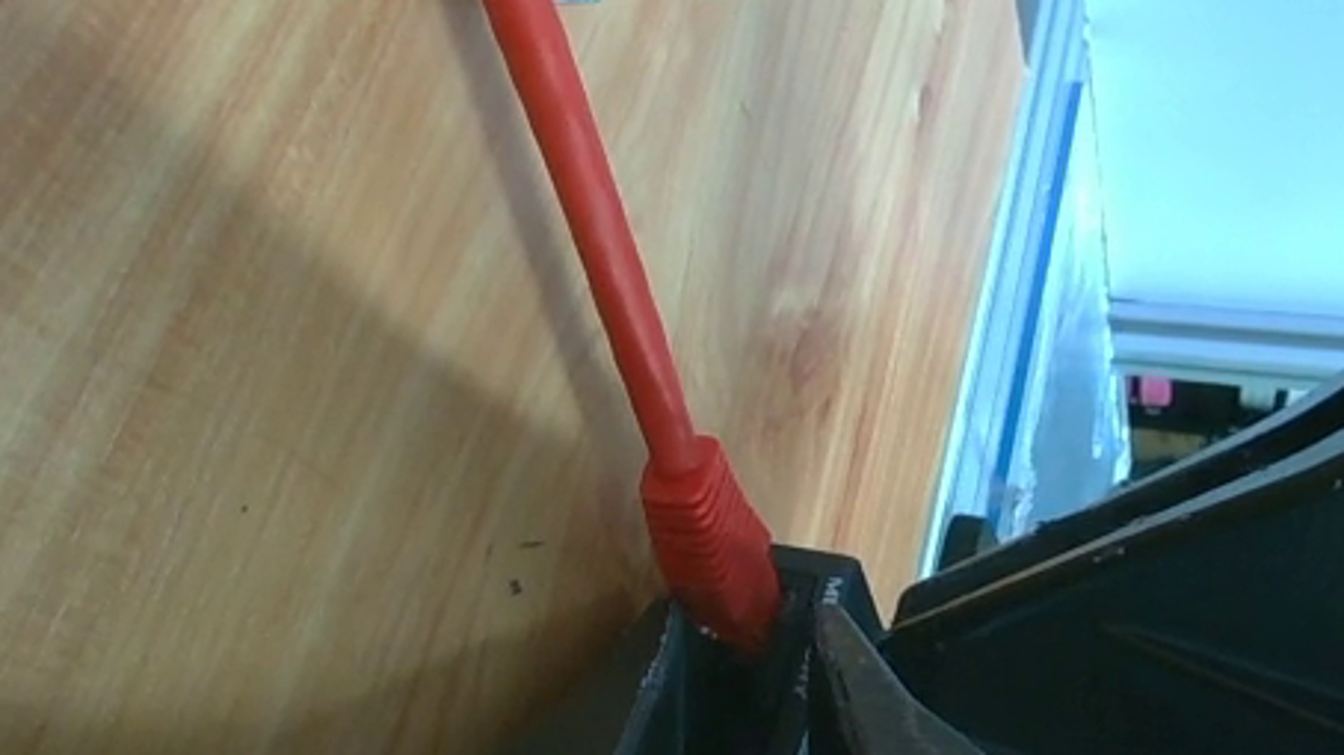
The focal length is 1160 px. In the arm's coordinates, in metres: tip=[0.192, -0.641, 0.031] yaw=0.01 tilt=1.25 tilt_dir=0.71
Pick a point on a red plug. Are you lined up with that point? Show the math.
Red plug: at (709, 537)
Spot straight below the gripper: (742, 620)
Offset right in the image ≈ -0.011 m
Offset up in the image ≈ 0.013 m
Image right, in the arm's axes = (cos(yaw), sin(yaw)) = (cos(0.01), sin(0.01)) = (1.000, 0.010)
Image up, in the arm's axes = (-sin(yaw), cos(yaw)) = (-0.010, 1.000)
Move = offset right × image right + offset up × image up = -0.011 × (1.000, 0.010) + 0.013 × (-0.010, 1.000) = (-0.011, 0.013) m
Target = tip + move = (0.192, -0.641) + (-0.011, 0.013) = (0.181, -0.628) m
Distance to move = √((-0.011)² + 0.013²) = 0.017 m
Lined up (within 0.02 m)? 0.017 < 0.02, so yes
